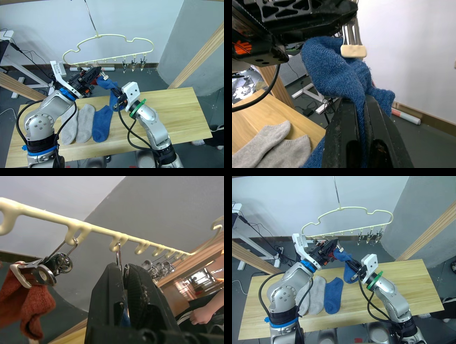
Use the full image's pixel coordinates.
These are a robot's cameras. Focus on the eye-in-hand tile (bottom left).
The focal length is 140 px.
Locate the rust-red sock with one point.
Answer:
[26, 305]

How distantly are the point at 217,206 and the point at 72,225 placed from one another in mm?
543

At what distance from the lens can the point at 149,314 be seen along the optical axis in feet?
0.209

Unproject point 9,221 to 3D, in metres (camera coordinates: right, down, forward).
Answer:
(-0.057, -0.021, 0.075)

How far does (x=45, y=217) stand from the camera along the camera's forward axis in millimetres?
83

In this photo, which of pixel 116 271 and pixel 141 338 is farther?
pixel 116 271

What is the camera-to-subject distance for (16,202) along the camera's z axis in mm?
73

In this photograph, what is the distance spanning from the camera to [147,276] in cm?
8.2

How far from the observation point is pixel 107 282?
0.240 ft

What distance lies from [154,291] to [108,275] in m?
0.026

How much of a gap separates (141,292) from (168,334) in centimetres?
2.1

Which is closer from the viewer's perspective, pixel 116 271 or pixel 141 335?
pixel 141 335

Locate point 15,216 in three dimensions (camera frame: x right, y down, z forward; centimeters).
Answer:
(-5.3, -2.3, 7.5)

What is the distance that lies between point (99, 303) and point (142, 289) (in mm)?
22

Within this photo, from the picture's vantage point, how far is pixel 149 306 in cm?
6.2

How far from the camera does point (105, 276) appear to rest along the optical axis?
0.080 m

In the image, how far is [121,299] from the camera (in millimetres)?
65
